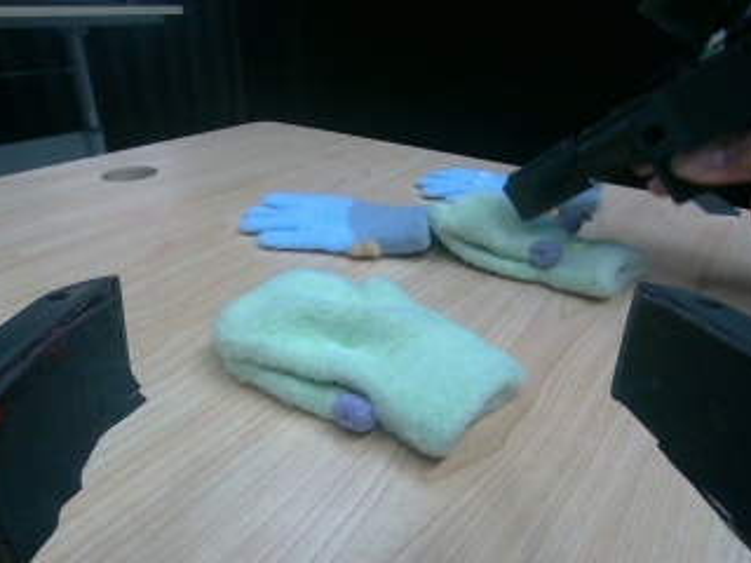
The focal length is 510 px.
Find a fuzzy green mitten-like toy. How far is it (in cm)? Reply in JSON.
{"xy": [325, 338], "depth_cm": 19.8}
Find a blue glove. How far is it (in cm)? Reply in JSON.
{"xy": [301, 221], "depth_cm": 33.0}
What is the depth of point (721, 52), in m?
0.201
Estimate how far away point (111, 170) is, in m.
0.477
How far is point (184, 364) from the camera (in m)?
0.215
